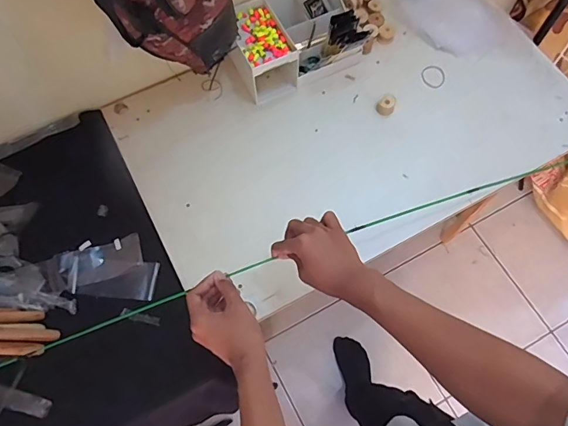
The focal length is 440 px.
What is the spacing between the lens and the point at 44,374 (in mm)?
645

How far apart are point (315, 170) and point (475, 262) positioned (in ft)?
2.868

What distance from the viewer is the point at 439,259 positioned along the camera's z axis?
4.713ft

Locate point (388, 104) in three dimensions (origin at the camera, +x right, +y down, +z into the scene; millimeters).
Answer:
(191, -198, 814)

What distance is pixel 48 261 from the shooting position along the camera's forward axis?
70.3 cm

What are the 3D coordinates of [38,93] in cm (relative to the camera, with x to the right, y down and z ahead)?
(-42.6, -20.8, 78.0)

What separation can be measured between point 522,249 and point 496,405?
1.194 metres

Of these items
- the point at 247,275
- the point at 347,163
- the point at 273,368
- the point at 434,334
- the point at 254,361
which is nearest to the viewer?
the point at 434,334

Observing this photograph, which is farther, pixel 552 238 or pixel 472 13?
pixel 552 238

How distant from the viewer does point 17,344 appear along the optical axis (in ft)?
2.021

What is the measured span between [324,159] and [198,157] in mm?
228

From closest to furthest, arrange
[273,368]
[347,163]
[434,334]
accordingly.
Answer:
1. [434,334]
2. [347,163]
3. [273,368]

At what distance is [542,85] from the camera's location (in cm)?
82.9

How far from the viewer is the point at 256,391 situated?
0.469 m

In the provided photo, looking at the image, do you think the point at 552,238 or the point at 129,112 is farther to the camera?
the point at 552,238

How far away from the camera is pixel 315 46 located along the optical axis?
0.858 m

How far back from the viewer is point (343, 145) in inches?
32.12

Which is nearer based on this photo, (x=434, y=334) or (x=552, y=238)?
(x=434, y=334)

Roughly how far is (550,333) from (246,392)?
1221mm

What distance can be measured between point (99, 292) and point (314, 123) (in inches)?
18.39

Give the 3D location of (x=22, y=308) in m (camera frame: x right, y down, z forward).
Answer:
(-0.394, 0.144, 0.672)

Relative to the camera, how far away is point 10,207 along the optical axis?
29.08 inches

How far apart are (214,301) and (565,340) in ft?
4.014
